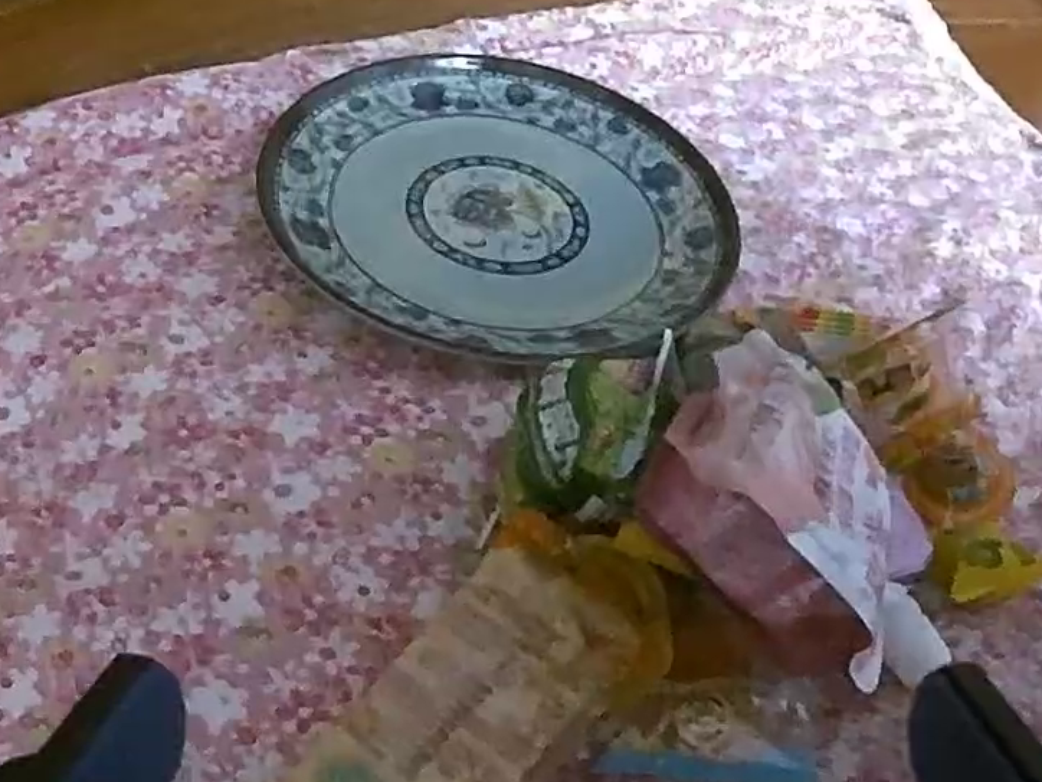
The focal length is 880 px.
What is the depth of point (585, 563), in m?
0.214
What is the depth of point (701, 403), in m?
0.191
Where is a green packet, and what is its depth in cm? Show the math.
Pixel: (590, 419)
Edge pixels: (571, 519), (601, 358)
Apparent size = sqrt((601 - 571)^2 + (519 - 358)^2) = 164 px
Actual size: about 4.2 cm
Depth = focal length * actual size / apparent size = 880 * 4.2 / 164 = 22.5 cm
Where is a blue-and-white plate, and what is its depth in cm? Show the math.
Pixel: (478, 205)
Edge pixels: (260, 170), (739, 245)
Apparent size = sqrt((739 - 260)^2 + (245 - 170)^2) = 485 px
Actual size: about 17.4 cm
Depth = focal length * actual size / apparent size = 880 * 17.4 / 485 = 31.6 cm
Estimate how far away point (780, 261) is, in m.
0.332
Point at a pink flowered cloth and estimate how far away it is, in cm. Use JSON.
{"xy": [6, 412], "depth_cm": 22.7}
